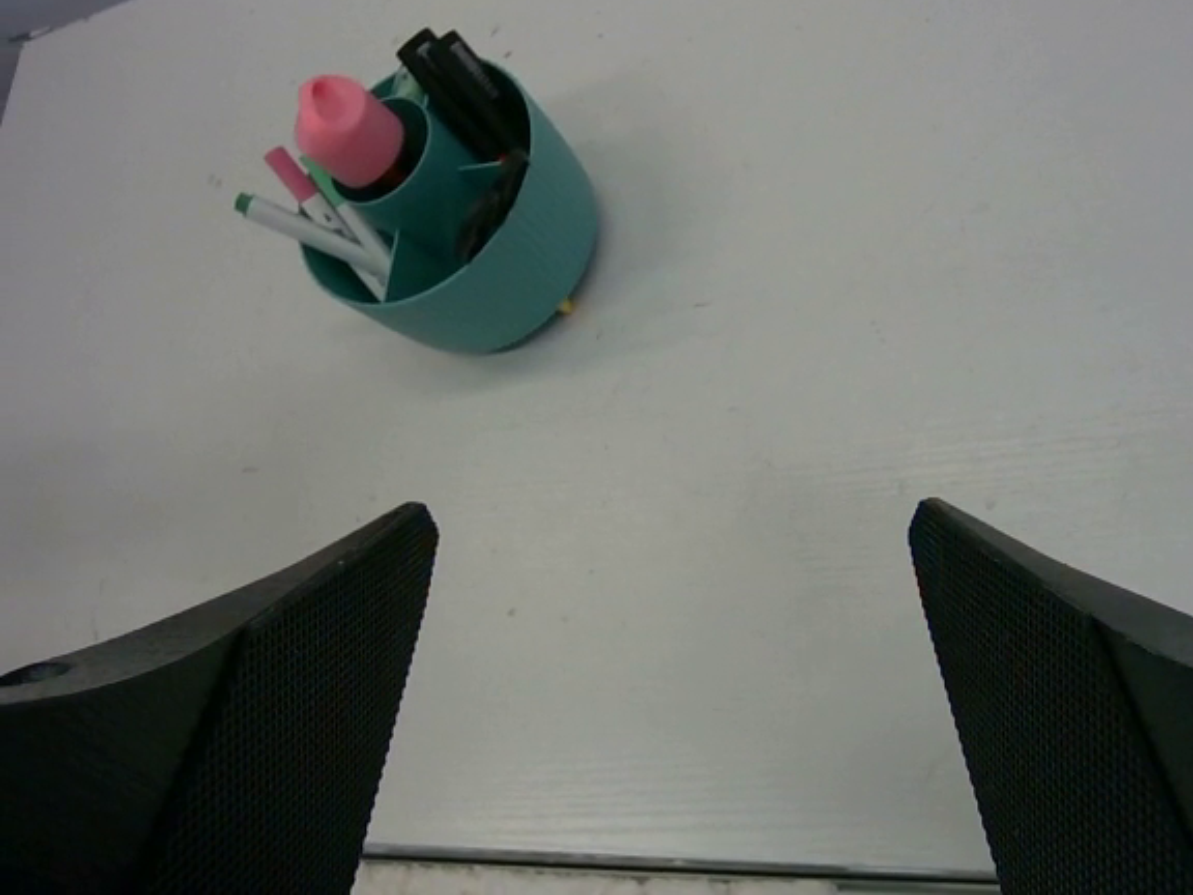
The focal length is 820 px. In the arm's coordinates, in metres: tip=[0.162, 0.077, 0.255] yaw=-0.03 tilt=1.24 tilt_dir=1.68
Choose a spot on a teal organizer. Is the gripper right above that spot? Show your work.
Teal organizer: at (489, 303)
Going straight down, the gripper lands at: (878, 616)
Offset right in the picture ~ -0.174 m
Offset up in the picture ~ 0.157 m
Picture right, in the arm's axes = (cos(yaw), sin(yaw)) = (cos(-0.03), sin(-0.03)) = (1.000, -0.030)
Picture up, in the arm's axes = (-sin(yaw), cos(yaw)) = (0.030, 1.000)
Move = offset right * picture right + offset up * picture up = -0.174 * (1.000, -0.030) + 0.157 * (0.030, 1.000) = (-0.169, 0.162) m
New position = tip + move = (0.162, 0.077) + (-0.169, 0.162) = (-0.007, 0.239) m
Length of the move = sqrt((-0.169)**2 + 0.162**2) = 0.234 m
Lined up (within 0.02 m)? 0.234 >= 0.02, so no
